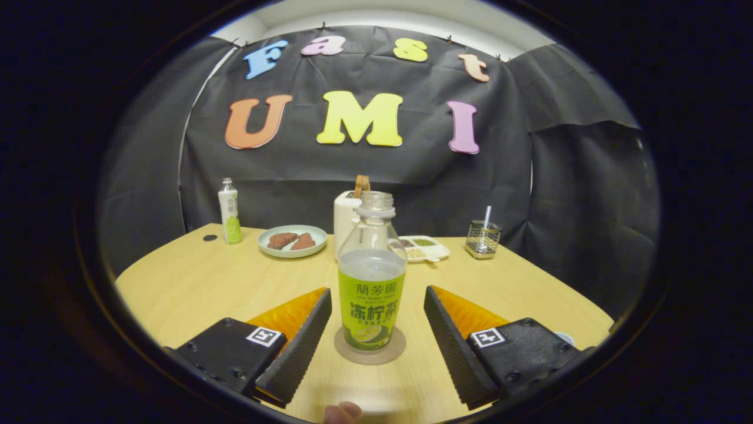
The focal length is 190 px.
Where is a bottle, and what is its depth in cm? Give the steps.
Location: (372, 258)
Edge pixels: (338, 272), (405, 272)
Size in pixels = 405 - 338 = 67 px
Physical size ≈ 5.5 cm
Distance = focal length · physical size / size in pixels = 190 · 5.5 / 67 = 15.6 cm
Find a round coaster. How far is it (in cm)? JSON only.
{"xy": [393, 349], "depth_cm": 17.8}
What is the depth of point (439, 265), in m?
0.447
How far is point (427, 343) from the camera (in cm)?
18.8
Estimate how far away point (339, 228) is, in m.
0.403
